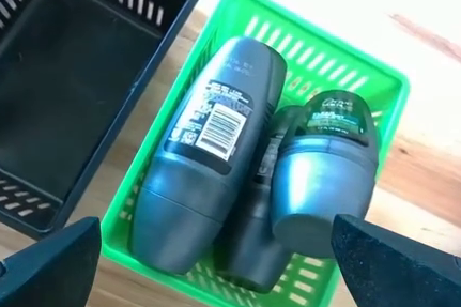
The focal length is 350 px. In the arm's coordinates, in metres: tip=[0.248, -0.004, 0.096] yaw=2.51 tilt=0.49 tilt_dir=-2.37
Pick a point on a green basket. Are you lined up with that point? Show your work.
Green basket: at (385, 87)
Going straight down, the gripper lands at: (207, 232)
Gap right in the picture ≈ 0.105 m
Gap up in the picture ≈ 0.079 m
Picture right, in the arm's axes = (cos(yaw), sin(yaw)) = (cos(2.51), sin(2.51)) = (-0.807, 0.590)
Picture up, in the arm's axes = (-sin(yaw), cos(yaw)) = (-0.590, -0.807)
Move = gap right * picture right + gap up * picture up = 0.105 * (-0.807, 0.590) + 0.079 * (-0.590, -0.807) = (-0.131, -0.002) m
Target = tip + move = (0.248, -0.004) + (-0.131, -0.002) = (0.117, -0.006) m
Distance to move = sqrt((-0.131)^2 + (-0.002)^2) = 0.131 m
Lined up (within 0.02 m)? 0.131 >= 0.02, so no
